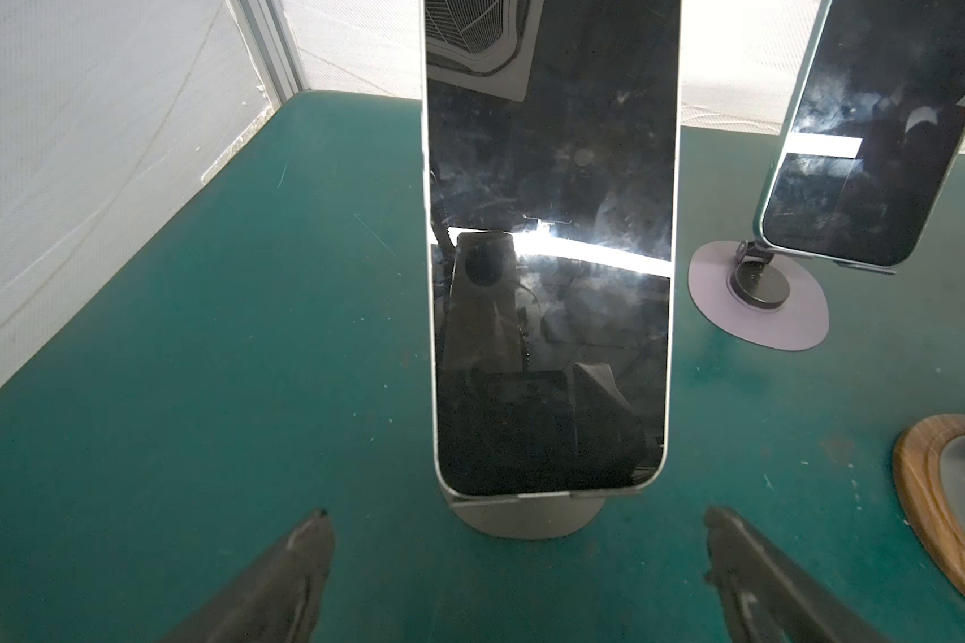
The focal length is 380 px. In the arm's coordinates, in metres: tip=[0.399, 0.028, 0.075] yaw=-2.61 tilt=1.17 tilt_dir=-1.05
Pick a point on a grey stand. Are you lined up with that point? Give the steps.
Grey stand: pixel (534, 516)
Where the gripper would land, going straight down: (511, 583)
Gap right in the picture ~ 0.010 m
Gap up in the picture ~ 0.022 m
Picture right, in the arm's axes = (cos(yaw), sin(yaw)) = (cos(-2.61), sin(-2.61)) = (-0.862, -0.507)
Picture up, in the arm's axes = (-sin(yaw), cos(yaw)) = (0.507, -0.862)
Move = gap right * picture right + gap up * picture up = 0.010 * (-0.862, -0.507) + 0.022 * (0.507, -0.862) = (0.003, -0.024) m
New position = tip + move = (0.399, 0.028) + (0.003, -0.024) = (0.402, 0.004) m
Length of the move = sqrt(0.003**2 + (-0.024)**2) = 0.024 m
Lined up (within 0.02 m)? 0.024 >= 0.02, so no
